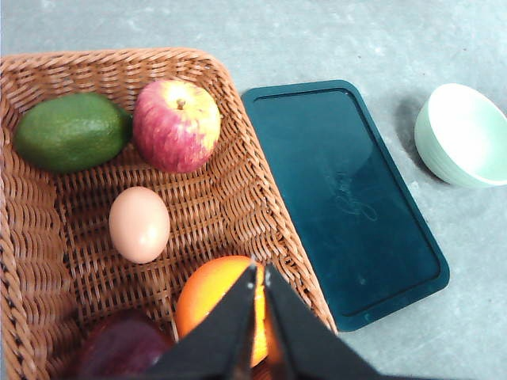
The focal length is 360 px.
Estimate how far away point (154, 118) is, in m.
0.27
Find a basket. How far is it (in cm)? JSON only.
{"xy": [66, 279], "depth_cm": 26.4}
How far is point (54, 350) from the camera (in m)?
0.23
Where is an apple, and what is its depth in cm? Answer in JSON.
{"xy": [177, 115], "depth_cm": 27.6}
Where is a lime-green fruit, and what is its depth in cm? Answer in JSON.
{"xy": [69, 134], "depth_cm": 26.3}
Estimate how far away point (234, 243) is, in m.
0.32
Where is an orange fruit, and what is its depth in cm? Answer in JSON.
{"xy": [214, 279], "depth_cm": 25.0}
